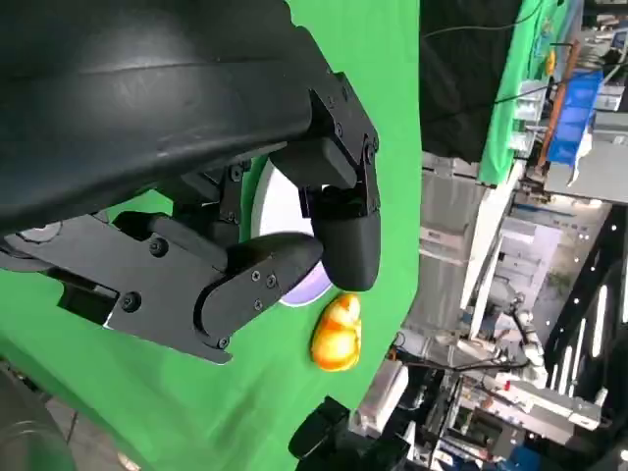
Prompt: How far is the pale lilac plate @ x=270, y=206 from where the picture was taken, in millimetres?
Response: 333mm

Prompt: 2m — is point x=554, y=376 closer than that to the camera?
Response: no

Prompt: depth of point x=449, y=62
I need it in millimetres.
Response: 992mm

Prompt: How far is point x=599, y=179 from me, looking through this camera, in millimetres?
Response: 1388mm

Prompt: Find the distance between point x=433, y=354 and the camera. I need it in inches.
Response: 122.3in

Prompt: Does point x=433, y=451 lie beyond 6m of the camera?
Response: no

